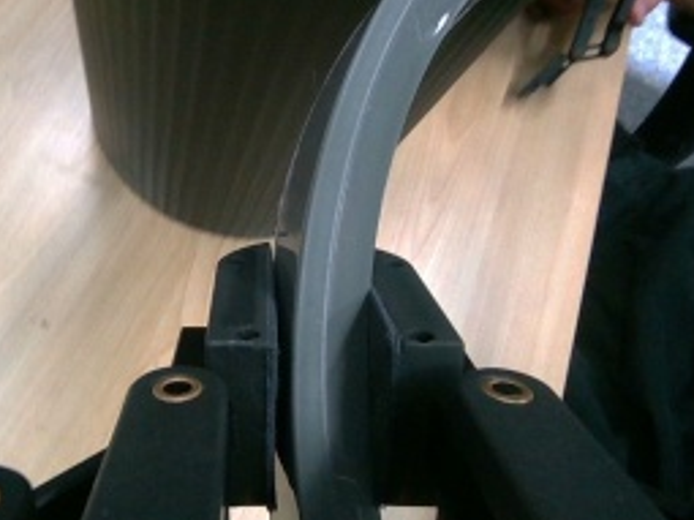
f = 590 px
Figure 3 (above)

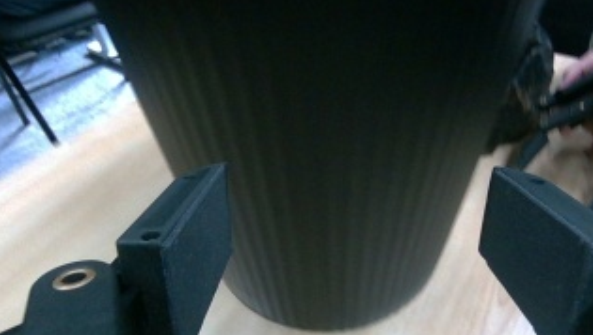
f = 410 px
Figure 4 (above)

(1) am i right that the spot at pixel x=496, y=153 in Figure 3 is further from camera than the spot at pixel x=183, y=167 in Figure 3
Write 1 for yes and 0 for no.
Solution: 1
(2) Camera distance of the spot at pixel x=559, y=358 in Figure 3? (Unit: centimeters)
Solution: 42.0 centimetres.
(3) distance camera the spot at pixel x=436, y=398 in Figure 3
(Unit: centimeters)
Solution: 7.9 centimetres.
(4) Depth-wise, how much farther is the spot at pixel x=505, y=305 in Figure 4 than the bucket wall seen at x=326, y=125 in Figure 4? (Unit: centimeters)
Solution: 12.9 centimetres.
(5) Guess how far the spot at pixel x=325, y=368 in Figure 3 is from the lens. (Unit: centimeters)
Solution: 8.3 centimetres.
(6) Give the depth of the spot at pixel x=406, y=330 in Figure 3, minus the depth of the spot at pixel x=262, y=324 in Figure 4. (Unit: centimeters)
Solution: -21.4 centimetres.
